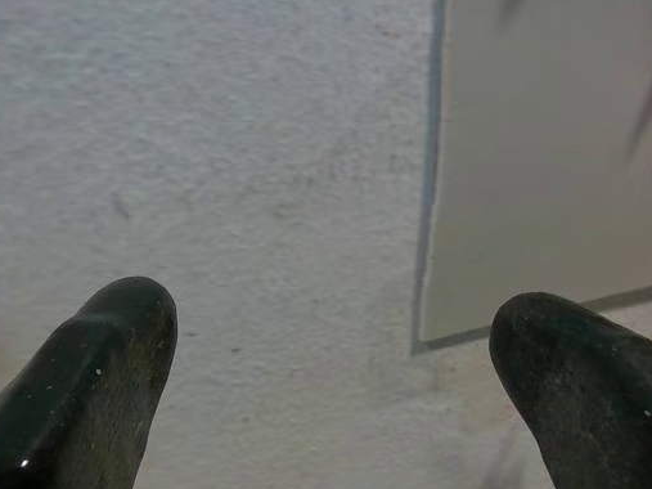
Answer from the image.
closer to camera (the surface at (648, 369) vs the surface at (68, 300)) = the surface at (648, 369)
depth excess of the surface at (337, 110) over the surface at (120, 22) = 0.031 metres
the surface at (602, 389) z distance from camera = 0.072 metres
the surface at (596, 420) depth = 0.072 metres
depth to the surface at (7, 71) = 0.124 metres
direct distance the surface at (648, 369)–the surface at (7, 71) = 0.144 metres
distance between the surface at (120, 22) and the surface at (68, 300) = 0.079 metres
